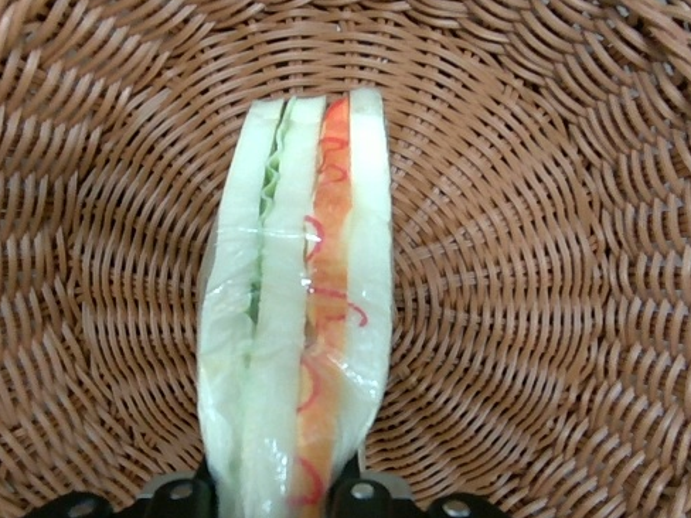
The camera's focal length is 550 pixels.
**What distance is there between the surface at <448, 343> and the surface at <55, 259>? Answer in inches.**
Around 6.5 inches, point to point.

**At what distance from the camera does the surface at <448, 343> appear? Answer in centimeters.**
Maybe 22.5 centimeters.

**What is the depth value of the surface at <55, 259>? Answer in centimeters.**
22.2 centimeters from the camera.

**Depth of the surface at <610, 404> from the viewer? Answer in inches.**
The surface at <610, 404> sits about 8.5 inches away.

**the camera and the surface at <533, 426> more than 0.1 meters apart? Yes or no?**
yes

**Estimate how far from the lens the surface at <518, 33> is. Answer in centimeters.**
Close to 19.1 centimeters.

